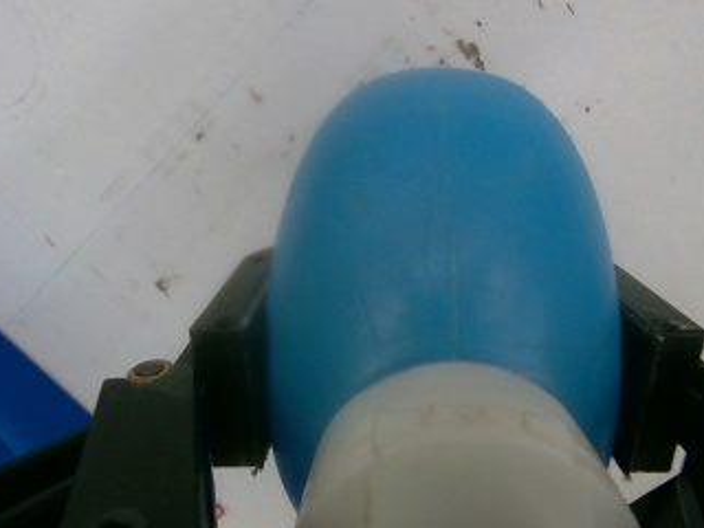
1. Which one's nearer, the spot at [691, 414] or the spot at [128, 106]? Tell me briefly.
The spot at [691, 414] sits closer.
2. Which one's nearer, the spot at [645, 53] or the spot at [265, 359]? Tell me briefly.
The spot at [265, 359] sits closer.
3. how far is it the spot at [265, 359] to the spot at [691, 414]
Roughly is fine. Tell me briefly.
Best guess: 70 mm.
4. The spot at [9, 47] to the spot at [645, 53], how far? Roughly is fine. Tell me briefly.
Somewhere around 276 mm.
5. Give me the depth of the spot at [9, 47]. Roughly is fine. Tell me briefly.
Maybe 217 mm.
